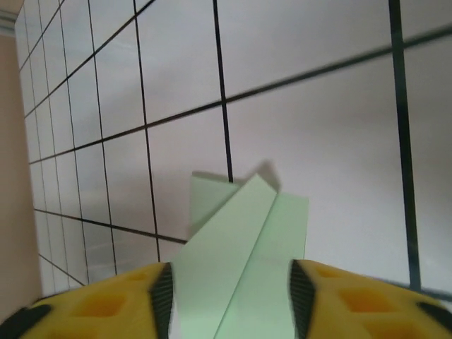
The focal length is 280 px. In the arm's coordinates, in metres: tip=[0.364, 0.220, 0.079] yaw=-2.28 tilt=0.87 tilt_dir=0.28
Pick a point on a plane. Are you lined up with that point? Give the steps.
Plane: at (243, 227)
Where the gripper would land if it went straight down: (324, 235)
Offset right in the picture ≈ -0.055 m
Offset up in the picture ≈ -0.004 m
Picture right, in the arm's axes = (cos(yaw), sin(yaw)) = (cos(-2.28), sin(-2.28)) = (-0.651, -0.759)
Picture up, in the arm's axes = (-sin(yaw), cos(yaw)) = (0.759, -0.651)
Move = offset right × picture right + offset up × picture up = -0.055 × (-0.651, -0.759) + (-0.004) × (0.759, -0.651) = (0.033, 0.044) m
Target = tip + move = (0.364, 0.220) + (0.033, 0.044) = (0.397, 0.264) m
Distance to move = √(0.033² + 0.044²) = 0.055 m
Lined up (within 0.02 m)? 0.055 ≥ 0.02, so no
